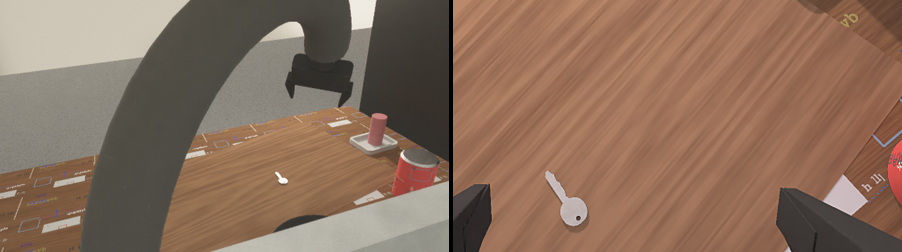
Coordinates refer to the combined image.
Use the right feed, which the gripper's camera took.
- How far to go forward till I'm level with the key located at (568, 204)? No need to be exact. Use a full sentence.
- The gripper's remaining advance to be level with the key located at (568, 204) is 0.20 meters.
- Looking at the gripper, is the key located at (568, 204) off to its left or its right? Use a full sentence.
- The lateral correction needed for the key located at (568, 204) is to the left.
